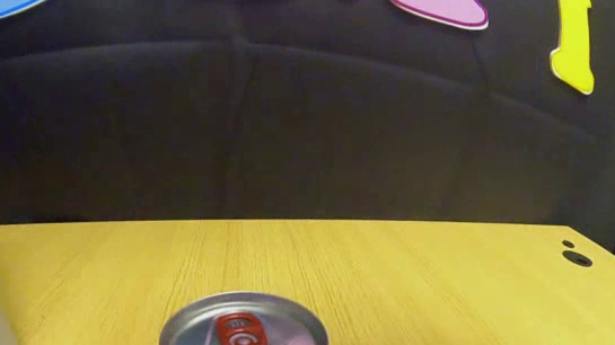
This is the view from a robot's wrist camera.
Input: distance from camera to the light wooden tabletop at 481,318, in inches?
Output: approximately 12 in
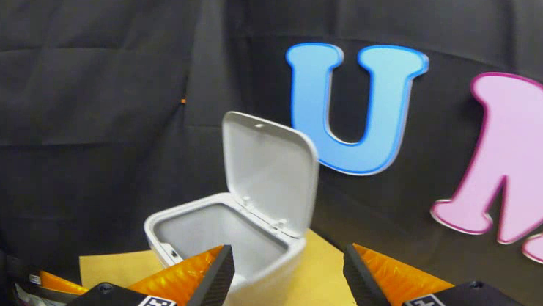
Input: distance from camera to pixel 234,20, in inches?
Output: approximately 29 in
